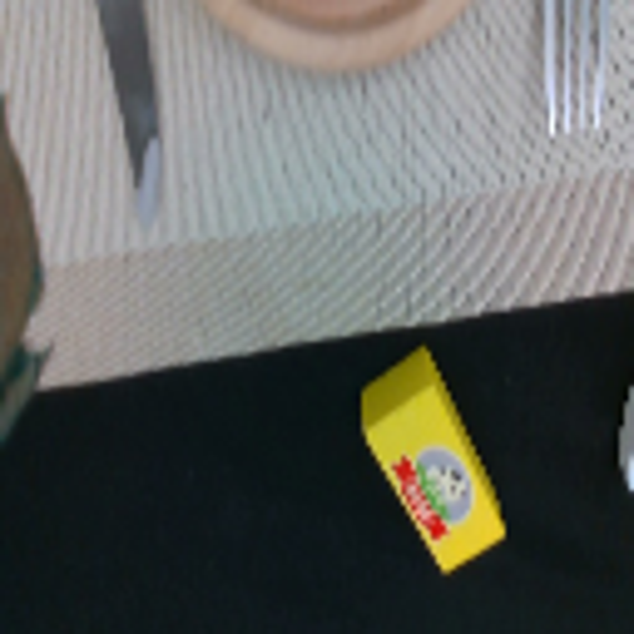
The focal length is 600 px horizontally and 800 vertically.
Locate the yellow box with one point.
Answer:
(433, 458)

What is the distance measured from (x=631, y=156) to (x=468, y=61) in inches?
2.75

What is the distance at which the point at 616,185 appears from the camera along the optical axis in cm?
23.5

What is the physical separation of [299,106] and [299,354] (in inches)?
3.47

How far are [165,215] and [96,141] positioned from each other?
0.032m

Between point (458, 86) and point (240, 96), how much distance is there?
0.260 feet

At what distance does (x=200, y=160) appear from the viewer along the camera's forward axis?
0.765 feet

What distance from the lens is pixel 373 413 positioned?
28.0 cm

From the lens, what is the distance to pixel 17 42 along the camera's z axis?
0.709 feet

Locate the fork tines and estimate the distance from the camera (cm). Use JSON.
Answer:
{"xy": [577, 61], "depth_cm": 21.5}

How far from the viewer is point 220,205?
24.1 cm

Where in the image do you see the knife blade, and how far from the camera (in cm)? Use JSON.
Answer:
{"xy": [131, 101], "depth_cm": 22.4}

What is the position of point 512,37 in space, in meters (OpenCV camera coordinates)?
(0.068, -0.075, 0.212)

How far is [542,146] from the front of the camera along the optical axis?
228 millimetres

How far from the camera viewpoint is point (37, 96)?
8.84 inches

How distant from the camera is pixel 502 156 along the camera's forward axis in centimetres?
23.0

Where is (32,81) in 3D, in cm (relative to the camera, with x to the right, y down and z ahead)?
(-10.4, -6.6, 22.2)
